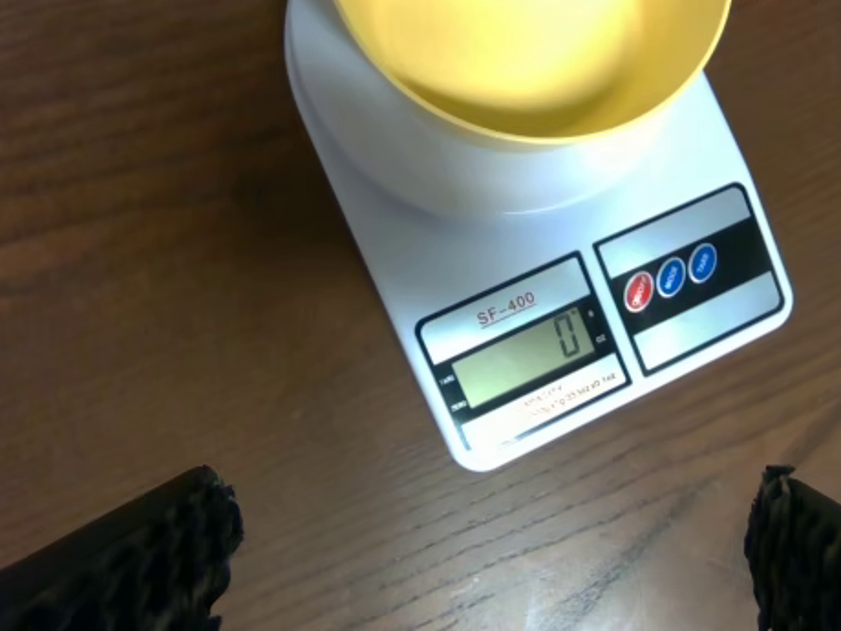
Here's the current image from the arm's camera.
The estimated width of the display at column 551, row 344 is 0.017 metres.
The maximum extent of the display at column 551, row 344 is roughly 0.051 metres.
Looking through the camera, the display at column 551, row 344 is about 0.223 metres away.
